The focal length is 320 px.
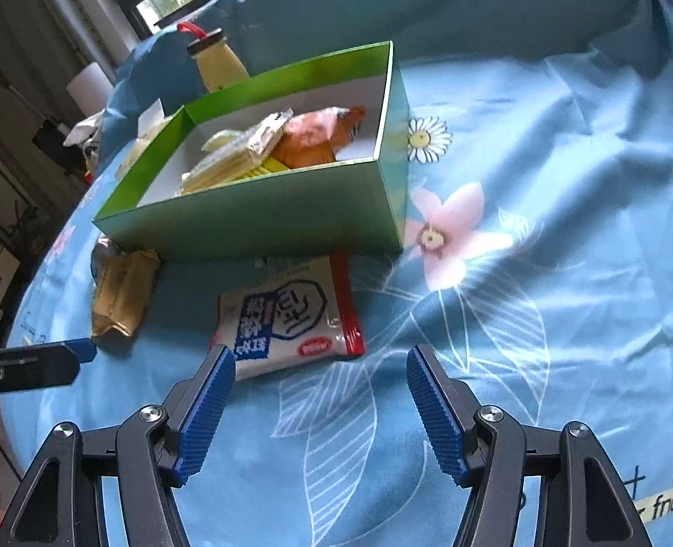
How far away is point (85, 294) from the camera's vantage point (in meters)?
0.29

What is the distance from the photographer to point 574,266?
0.15 m

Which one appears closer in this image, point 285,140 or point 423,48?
point 285,140

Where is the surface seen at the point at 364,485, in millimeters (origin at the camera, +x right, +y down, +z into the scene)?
(14, 96, 124)

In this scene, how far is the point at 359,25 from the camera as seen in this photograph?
14.96 inches

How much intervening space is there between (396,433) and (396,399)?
0.02 metres

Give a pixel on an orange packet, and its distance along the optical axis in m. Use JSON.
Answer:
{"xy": [314, 140], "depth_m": 0.226}

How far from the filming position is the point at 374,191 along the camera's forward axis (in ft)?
0.53

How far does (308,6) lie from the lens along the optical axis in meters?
0.38

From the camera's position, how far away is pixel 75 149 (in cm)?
99.2

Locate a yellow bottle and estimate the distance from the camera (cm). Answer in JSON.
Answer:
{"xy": [217, 62], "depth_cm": 37.6}

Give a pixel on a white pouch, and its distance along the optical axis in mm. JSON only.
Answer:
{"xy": [288, 319], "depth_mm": 182}

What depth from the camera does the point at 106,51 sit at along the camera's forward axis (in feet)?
2.88

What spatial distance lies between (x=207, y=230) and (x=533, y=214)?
8.62 inches

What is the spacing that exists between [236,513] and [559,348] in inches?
7.30

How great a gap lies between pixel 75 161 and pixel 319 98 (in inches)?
53.24

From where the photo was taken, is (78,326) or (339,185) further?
(78,326)

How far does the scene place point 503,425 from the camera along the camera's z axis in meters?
0.07

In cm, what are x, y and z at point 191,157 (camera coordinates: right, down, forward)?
(-18.3, -14.7, 36.4)

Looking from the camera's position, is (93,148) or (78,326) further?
(93,148)
